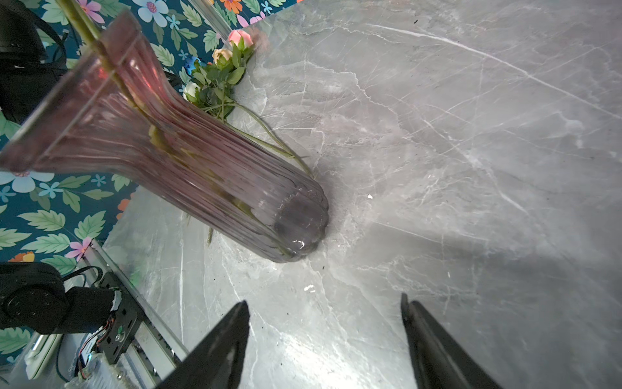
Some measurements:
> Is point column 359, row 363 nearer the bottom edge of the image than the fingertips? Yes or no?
Yes.
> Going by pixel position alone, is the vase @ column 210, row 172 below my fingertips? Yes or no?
No.
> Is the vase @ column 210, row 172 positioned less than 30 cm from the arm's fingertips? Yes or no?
Yes.
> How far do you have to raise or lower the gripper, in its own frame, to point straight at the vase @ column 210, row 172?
Up by 3.1 cm.
